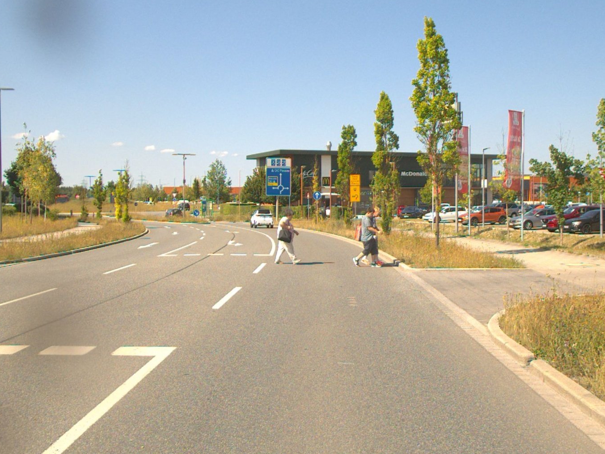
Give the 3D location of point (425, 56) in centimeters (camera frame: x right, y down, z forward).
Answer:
(382, -505, 2230)

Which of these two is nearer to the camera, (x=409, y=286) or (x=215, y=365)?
(x=215, y=365)

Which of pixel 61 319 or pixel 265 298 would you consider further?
pixel 265 298

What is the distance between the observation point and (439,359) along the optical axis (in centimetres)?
740

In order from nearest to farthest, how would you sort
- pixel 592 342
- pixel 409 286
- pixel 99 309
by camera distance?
pixel 592 342 → pixel 99 309 → pixel 409 286

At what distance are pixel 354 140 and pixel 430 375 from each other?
1505 inches

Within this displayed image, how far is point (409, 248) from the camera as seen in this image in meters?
23.1

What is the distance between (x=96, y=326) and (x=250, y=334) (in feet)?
6.63

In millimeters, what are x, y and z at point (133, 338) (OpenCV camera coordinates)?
(-1989, 1243, 8547)

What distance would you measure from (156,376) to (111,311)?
14.1 feet

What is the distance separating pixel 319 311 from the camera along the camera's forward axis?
36.1ft

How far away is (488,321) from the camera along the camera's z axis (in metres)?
9.80

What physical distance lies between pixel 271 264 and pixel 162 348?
38.4ft

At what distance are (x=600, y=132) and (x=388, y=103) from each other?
9.42 metres

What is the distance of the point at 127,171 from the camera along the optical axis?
2421 inches

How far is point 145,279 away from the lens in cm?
1554

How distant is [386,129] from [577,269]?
57.8 feet

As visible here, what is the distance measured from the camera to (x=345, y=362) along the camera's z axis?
7364 mm

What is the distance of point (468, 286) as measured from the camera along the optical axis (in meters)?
14.3

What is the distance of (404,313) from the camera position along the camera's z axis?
426 inches

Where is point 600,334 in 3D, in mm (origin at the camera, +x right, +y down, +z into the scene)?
(2900, 1000, 7000)

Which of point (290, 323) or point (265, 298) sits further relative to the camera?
point (265, 298)

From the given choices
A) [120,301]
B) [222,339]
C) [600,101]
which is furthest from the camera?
[600,101]
